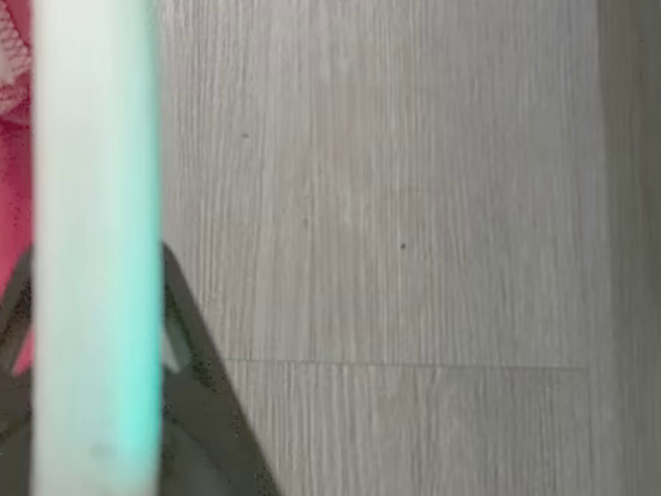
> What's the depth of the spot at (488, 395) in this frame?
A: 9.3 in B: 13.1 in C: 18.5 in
C
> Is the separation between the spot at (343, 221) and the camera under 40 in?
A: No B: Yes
B
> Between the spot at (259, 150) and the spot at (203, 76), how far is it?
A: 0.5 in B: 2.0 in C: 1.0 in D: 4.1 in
B
